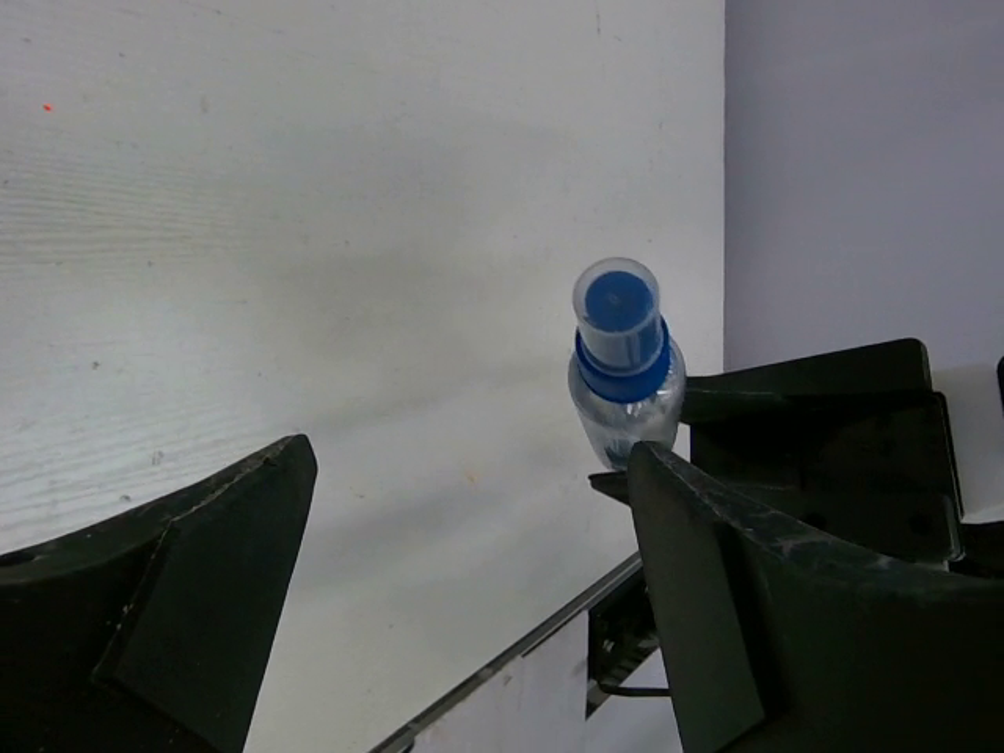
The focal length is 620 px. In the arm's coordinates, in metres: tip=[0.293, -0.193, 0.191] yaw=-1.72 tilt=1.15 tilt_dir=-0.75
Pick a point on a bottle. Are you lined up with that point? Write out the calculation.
Bottle: at (625, 367)
Going straight down, the gripper lands at: (160, 412)
Offset right in the picture ≈ 0.013 m
Offset up in the picture ≈ 0.020 m
Picture right, in the arm's axes = (cos(yaw), sin(yaw)) = (cos(-1.72), sin(-1.72)) = (-0.149, -0.989)
Picture up, in the arm's axes = (-sin(yaw), cos(yaw)) = (0.989, -0.149)
Move = offset right × picture right + offset up × picture up = 0.013 × (-0.149, -0.989) + 0.020 × (0.989, -0.149) = (0.018, -0.016) m
New position = tip + move = (0.293, -0.193) + (0.018, -0.016) = (0.311, -0.209) m
Distance to move = √(0.018² + (-0.016)²) = 0.024 m
Lined up (within 0.02 m)? 0.024 ≥ 0.02, so no
